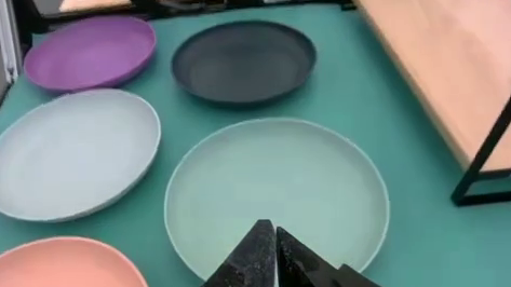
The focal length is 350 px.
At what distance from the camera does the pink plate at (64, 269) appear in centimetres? ~29.8 cm
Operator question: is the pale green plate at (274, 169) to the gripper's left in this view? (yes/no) no
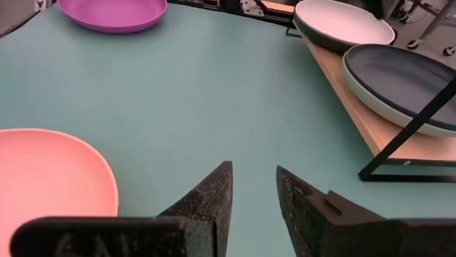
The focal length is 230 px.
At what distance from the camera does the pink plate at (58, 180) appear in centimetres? ~21.3 cm
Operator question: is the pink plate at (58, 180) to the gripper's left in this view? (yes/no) yes
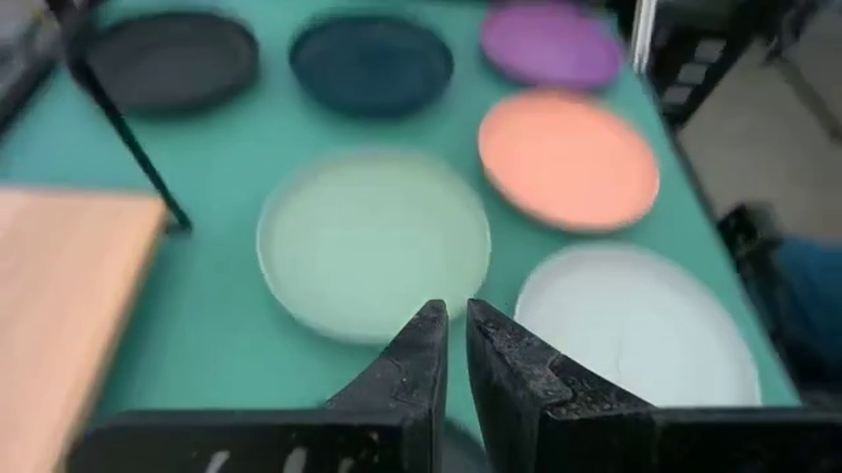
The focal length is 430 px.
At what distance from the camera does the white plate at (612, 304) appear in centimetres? ~38.2 cm
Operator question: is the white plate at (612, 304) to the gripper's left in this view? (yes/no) no
